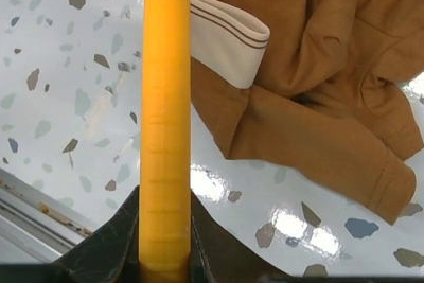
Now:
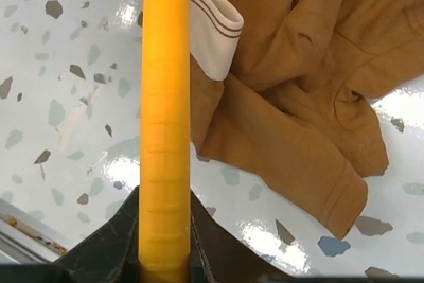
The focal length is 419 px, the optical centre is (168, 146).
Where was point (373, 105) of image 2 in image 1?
[402, 88]
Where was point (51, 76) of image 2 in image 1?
[76, 67]
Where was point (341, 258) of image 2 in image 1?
[370, 239]
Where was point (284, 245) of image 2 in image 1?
[311, 227]
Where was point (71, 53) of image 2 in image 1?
[95, 43]
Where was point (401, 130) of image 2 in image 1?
out of view
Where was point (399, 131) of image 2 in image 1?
out of view
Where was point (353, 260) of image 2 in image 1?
[384, 240]
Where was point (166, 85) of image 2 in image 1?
moved
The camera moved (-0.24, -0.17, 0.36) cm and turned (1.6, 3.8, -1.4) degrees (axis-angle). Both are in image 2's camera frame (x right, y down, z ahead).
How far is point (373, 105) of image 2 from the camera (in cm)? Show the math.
Match in image 1: (402, 88)
Lens distortion: small
Corrected for the turn = (402, 88) rotated by (-1.6, -3.8, 1.4) degrees = (367, 107)
Disparity in x = 367 - 373 = -6 px, too small to triangulate
Depth ≈ 25.7 cm
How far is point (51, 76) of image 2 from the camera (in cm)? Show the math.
Match in image 1: (76, 67)
Lens distortion: small
Corrected for the turn = (76, 67) rotated by (-1.6, -3.8, 1.4) degrees = (49, 75)
Disparity in x = 49 - 51 = -2 px, too small to triangulate
Depth ≈ 34.5 cm
